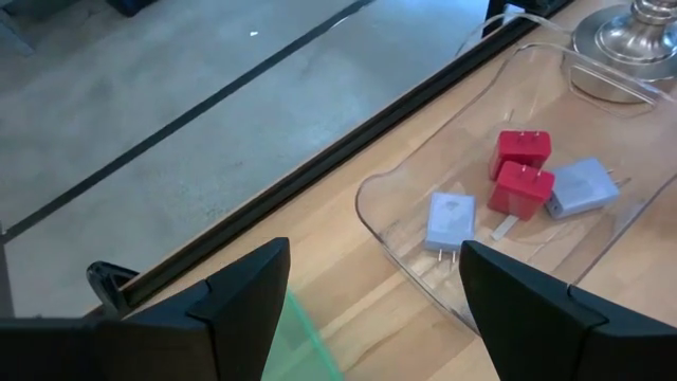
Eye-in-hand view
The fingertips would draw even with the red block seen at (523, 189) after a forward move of 20 centimetres.
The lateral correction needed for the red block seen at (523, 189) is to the right.
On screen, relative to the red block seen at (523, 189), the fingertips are lower.
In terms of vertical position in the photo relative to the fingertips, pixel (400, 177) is further up.
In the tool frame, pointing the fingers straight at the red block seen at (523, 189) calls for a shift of 16 centimetres to the right and 5 centimetres down.
